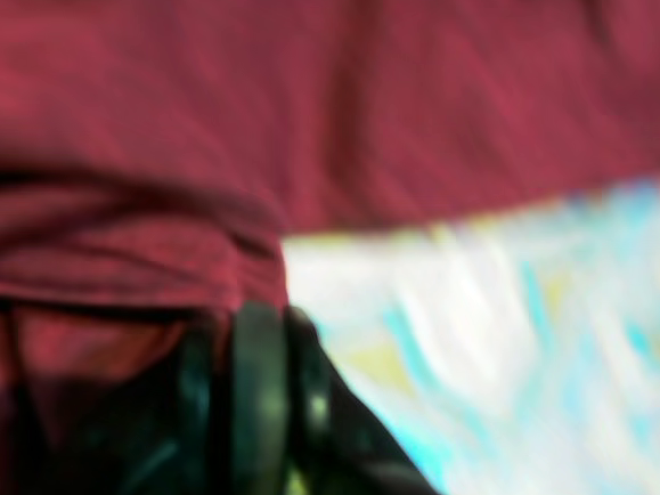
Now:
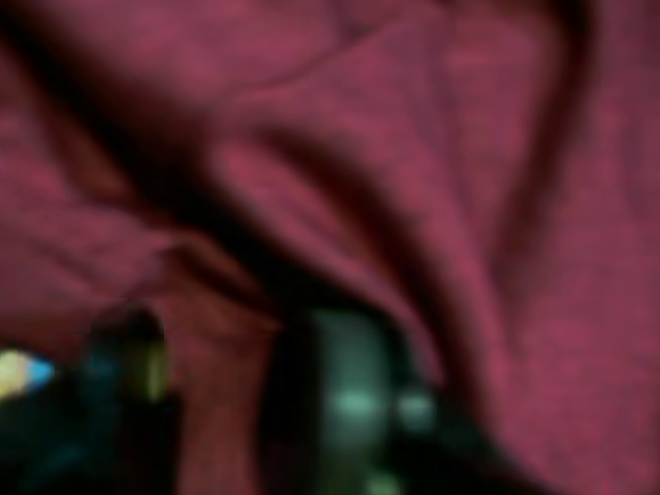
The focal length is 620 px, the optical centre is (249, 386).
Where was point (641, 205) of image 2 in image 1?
out of view
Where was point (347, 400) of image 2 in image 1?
moved
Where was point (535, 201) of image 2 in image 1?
out of view
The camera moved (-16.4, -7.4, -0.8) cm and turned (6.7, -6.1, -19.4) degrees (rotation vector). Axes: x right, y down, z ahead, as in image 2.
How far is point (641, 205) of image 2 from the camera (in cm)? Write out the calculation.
Match in image 1: out of view, so can't triangulate
Depth by eye ≈ 12.5 cm
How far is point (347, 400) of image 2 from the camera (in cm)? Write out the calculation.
Match in image 1: it moved, so can't triangulate
Depth by eye ≈ 8.7 cm
